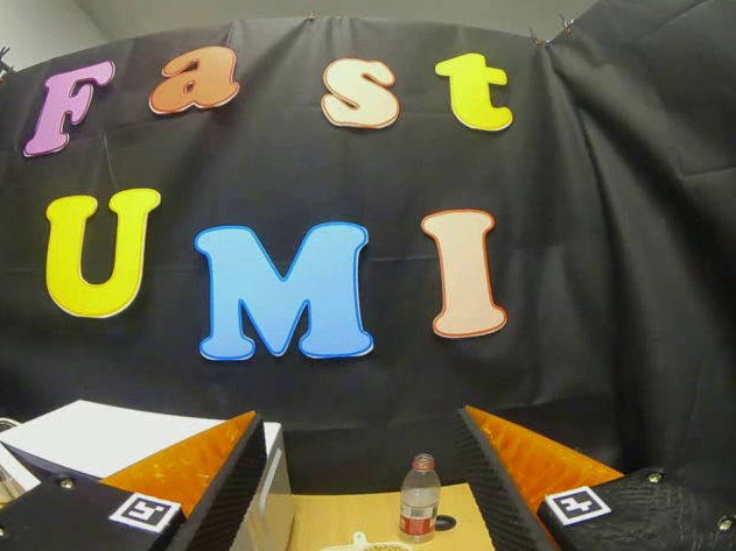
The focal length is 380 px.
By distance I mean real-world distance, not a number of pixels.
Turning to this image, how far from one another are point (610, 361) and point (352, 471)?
2.093ft

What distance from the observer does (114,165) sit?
661 mm

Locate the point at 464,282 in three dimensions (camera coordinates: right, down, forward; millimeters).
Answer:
(208, 18, 780)

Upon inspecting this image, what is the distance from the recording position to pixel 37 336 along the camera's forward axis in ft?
1.946

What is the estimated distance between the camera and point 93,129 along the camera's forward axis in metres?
0.651

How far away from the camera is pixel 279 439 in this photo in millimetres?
547

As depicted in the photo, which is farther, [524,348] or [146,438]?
[524,348]

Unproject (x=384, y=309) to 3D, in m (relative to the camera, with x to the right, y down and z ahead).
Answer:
(0.034, 0.079, 0.762)

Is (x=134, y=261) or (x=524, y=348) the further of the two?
(x=524, y=348)

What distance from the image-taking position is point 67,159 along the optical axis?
63.3 cm

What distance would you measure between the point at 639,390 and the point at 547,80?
2.985ft

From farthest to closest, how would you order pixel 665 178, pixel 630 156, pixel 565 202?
pixel 565 202, pixel 630 156, pixel 665 178

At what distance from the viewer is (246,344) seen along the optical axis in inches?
28.21

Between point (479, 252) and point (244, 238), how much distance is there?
19.74 inches

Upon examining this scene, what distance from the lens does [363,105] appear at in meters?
0.775

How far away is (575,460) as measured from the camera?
9.5 cm

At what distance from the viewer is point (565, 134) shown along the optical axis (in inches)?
30.90

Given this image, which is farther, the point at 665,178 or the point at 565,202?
the point at 565,202

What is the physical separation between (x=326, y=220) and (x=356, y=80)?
1.315ft

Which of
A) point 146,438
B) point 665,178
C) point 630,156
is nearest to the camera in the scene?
point 146,438

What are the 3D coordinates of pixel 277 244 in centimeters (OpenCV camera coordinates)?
(-18.4, -7.2, 73.8)

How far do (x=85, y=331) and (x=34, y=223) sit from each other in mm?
330

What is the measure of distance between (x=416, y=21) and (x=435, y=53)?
14.6 cm
